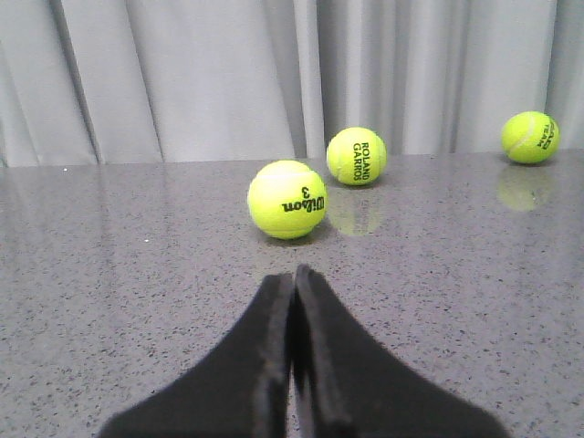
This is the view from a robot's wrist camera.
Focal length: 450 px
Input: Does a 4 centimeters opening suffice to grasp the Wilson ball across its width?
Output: No
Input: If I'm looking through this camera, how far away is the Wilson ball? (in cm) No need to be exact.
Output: 35 centimeters
